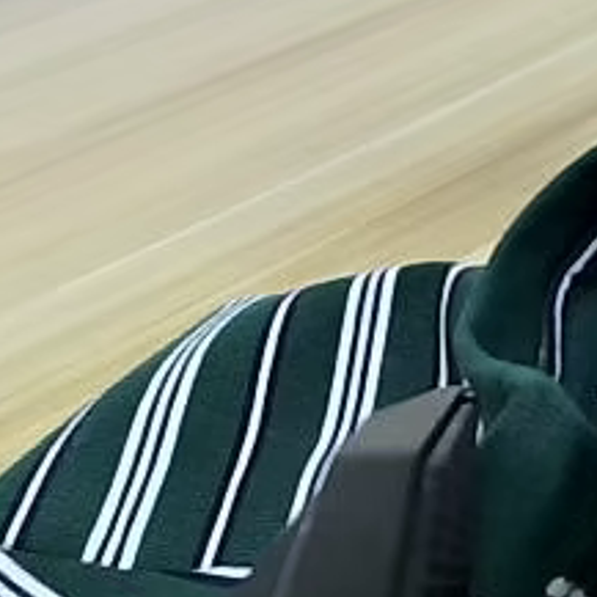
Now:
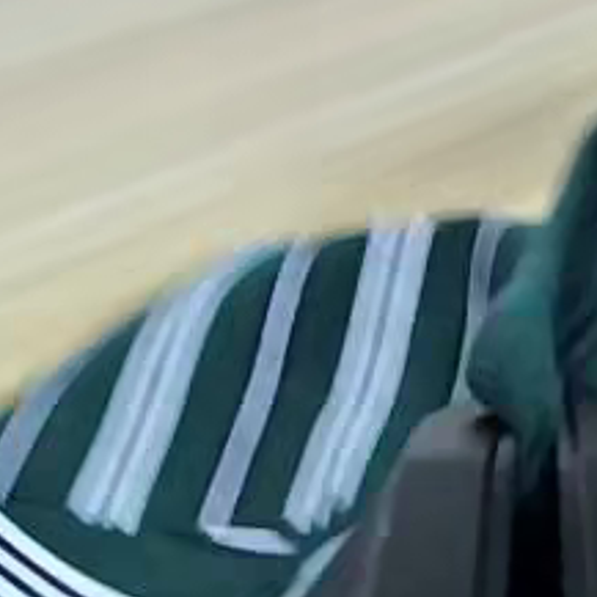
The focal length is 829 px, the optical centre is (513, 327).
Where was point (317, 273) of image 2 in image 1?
[296, 322]
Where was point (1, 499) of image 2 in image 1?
[15, 550]
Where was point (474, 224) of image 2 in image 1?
[443, 270]
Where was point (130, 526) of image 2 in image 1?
[136, 568]
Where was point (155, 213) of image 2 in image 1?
[156, 277]
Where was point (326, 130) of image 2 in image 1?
[311, 188]
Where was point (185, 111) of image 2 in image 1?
[182, 179]
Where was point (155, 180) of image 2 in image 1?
[155, 246]
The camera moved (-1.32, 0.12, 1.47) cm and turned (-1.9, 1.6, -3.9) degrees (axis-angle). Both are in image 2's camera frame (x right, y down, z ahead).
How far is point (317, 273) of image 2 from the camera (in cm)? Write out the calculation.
Match in image 1: (296, 322)
Lens distortion: small
Corrected for the turn = (296, 322) rotated by (1.9, -1.6, 3.9) degrees = (273, 279)
Shift in x = 273 - 317 = -44 px
Pixels from centre = 273 - 513 = -240 px
Depth = (focal length × move right - pixels from centre × move ahead) / shift = (829 × (-1.32) - (-240) × 1.47) / (-44) = (-1094.28 - (-352.8)) / (-44) = -741.48 / (-44) = 16.9 cm
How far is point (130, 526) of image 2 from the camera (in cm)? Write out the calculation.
Match in image 1: (136, 568)
Lens distortion: small
Corrected for the turn = (136, 568) rotated by (1.9, -1.6, 3.9) degrees = (96, 514)
Shift in x = 96 - 130 = -34 px
Pixels from centre = 96 - 513 = -417 px
Depth = (focal length × move right - pixels from centre × move ahead) / shift = (829 × (-1.32) - (-417) × 1.47) / (-34) = (-1094.28 - (-612.99)) / (-34) = -481.29 / (-34) = 14.2 cm
